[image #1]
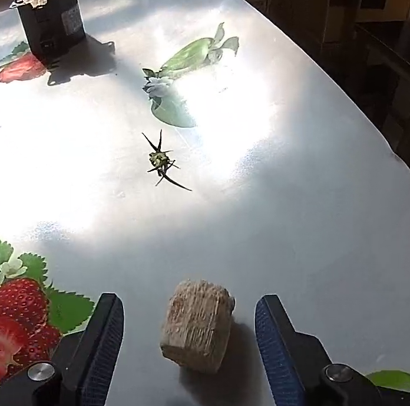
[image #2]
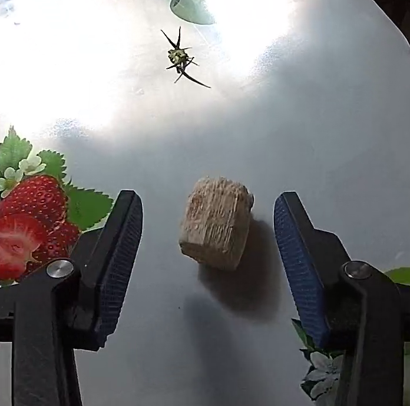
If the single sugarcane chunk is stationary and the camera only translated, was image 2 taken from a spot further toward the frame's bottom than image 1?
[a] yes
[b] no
[a] yes
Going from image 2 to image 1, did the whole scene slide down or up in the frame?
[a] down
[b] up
[a] down
